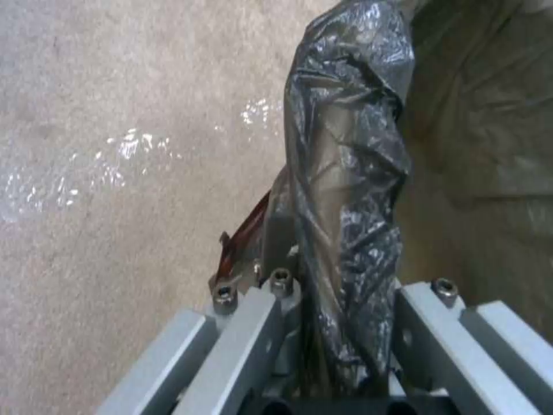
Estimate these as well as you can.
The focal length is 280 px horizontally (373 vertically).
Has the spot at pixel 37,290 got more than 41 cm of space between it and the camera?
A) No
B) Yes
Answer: A
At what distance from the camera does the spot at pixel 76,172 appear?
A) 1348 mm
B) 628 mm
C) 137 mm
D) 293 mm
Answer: D
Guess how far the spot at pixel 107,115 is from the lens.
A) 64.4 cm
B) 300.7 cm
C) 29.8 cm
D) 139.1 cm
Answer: C
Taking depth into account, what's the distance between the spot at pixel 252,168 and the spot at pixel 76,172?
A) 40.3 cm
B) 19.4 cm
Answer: B
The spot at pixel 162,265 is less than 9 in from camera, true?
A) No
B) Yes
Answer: A
